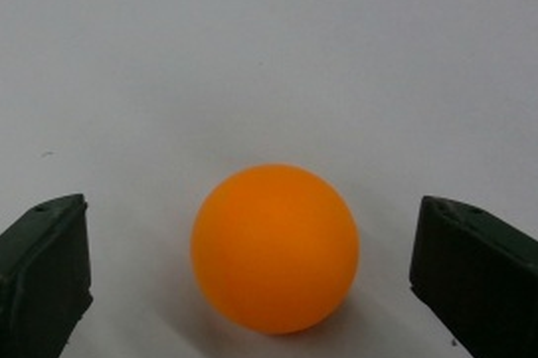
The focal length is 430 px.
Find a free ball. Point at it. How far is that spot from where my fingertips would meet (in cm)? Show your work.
Where the fingertips would meet: at (247, 218), depth ≈ 11.2 cm
Free ball: at (275, 248), depth ≈ 8.9 cm
Forward = object depth - fingertip depth = 8.9 - 11.2 = -2.3 cm
Right of the fingertips ≈ 0.4 cm
Down from the fingertips ≈ 0.5 cm
Total distance = √(forward² + right² + down²) = √((-2.3)² + 0.4² + 0.5²) = 2.4 cm
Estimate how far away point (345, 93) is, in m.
0.15
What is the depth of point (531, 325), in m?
0.06
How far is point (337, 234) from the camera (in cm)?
9.1
